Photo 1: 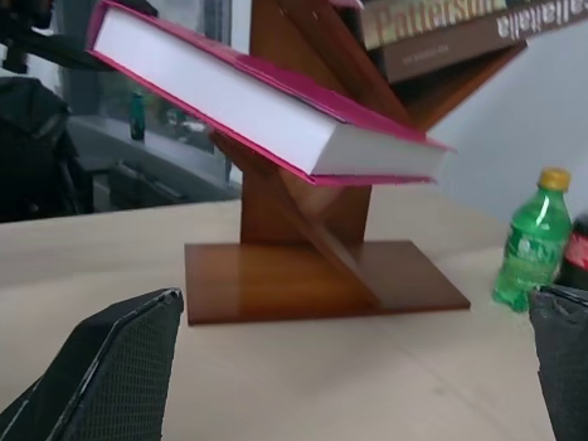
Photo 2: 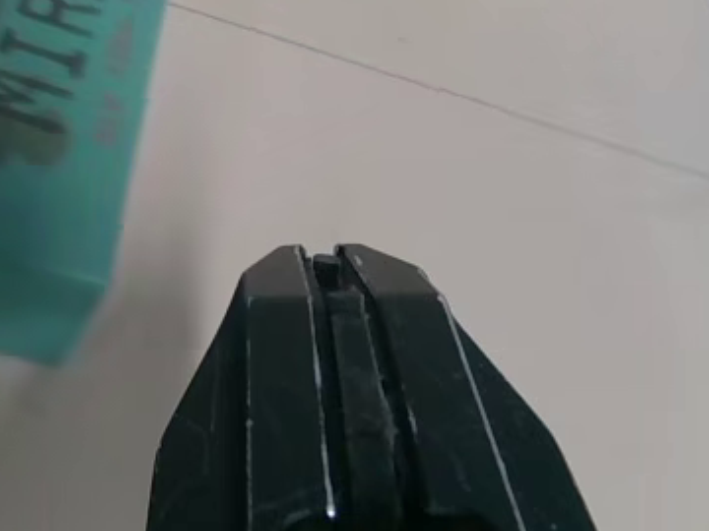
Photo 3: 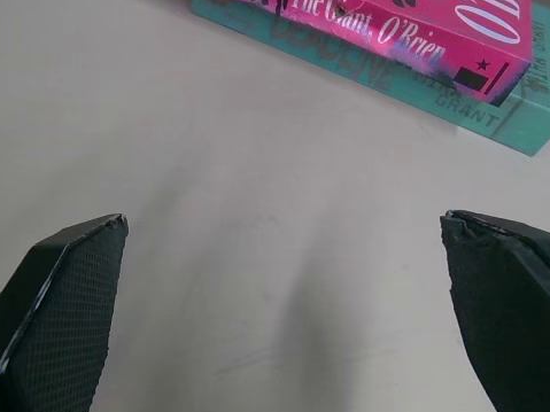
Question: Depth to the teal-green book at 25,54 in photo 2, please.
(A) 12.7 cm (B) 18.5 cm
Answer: (A) 12.7 cm

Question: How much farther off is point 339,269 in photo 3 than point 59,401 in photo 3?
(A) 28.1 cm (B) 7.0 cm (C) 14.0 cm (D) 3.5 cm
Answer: (C) 14.0 cm

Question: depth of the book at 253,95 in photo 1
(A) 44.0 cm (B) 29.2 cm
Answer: (B) 29.2 cm

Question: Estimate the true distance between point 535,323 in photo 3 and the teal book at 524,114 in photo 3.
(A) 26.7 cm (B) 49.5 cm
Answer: (A) 26.7 cm

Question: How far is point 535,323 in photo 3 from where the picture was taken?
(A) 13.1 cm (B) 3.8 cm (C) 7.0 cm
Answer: (C) 7.0 cm

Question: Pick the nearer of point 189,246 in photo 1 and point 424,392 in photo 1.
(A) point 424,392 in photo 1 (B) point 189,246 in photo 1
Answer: (A) point 424,392 in photo 1

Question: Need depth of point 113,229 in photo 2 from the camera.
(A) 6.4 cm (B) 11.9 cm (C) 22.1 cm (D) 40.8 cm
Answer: (B) 11.9 cm

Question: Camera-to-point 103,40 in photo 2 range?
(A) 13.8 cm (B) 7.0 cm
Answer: (A) 13.8 cm

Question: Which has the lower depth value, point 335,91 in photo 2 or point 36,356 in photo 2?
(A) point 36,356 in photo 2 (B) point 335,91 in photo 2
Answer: (A) point 36,356 in photo 2

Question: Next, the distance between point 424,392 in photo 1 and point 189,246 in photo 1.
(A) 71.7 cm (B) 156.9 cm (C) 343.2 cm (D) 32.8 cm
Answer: (D) 32.8 cm

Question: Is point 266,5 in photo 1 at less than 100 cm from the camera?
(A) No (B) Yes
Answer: (B) Yes

